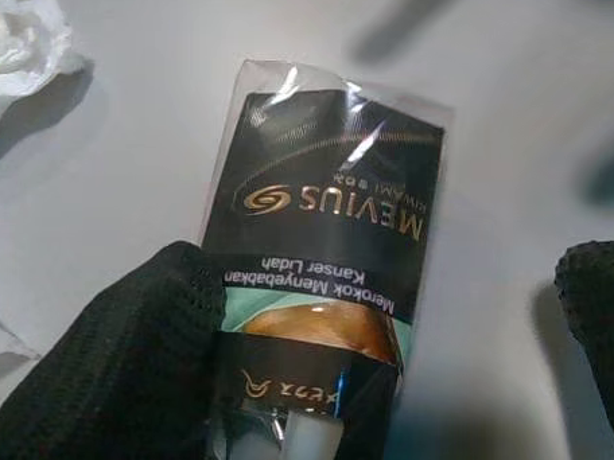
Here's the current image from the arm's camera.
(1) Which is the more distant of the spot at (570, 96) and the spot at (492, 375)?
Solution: My answer is the spot at (570, 96).
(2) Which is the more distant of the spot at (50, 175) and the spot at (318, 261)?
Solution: My answer is the spot at (50, 175).
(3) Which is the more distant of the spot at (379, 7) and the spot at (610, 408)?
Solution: My answer is the spot at (379, 7).
